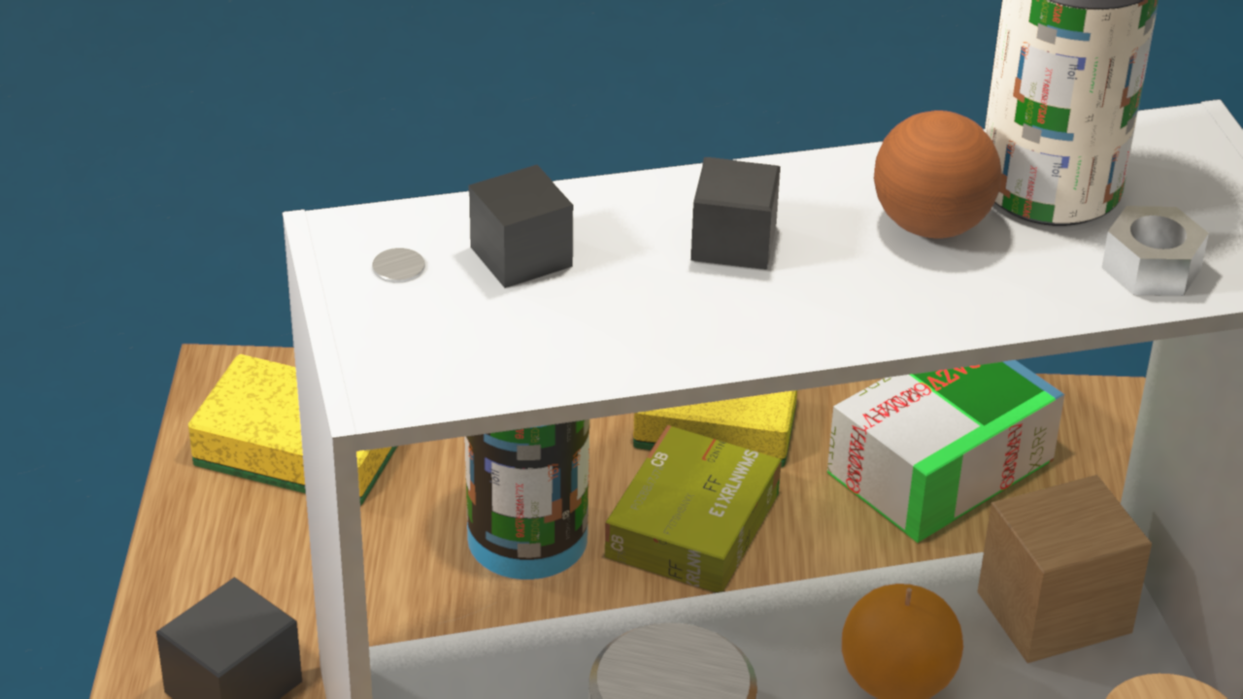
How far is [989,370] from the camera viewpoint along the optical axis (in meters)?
1.435

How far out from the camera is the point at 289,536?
1.393m

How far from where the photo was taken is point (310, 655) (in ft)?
4.343

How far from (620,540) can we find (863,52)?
168.2cm

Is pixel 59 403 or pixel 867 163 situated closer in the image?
pixel 867 163

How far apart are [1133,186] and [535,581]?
16.11 inches

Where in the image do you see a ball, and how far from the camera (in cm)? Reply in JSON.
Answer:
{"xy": [937, 174], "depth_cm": 108.5}

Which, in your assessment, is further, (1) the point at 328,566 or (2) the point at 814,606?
(2) the point at 814,606

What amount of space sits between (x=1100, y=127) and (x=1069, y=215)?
4.7 centimetres

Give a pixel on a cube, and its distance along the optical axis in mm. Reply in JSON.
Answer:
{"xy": [735, 213], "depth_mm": 1085}

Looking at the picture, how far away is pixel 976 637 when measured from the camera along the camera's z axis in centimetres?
133.0

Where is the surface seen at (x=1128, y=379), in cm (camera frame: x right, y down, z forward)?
(30.8, 1.8, 151.4)

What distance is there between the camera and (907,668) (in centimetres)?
125.6

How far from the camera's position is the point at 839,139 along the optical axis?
111.19 inches

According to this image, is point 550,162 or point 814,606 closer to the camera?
point 814,606

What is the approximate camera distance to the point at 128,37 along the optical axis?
295.7 cm

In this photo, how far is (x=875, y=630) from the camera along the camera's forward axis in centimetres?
126.2

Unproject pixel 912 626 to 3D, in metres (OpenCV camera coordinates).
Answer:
(0.147, 0.140, 1.258)

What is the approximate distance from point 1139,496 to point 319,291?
0.504 meters
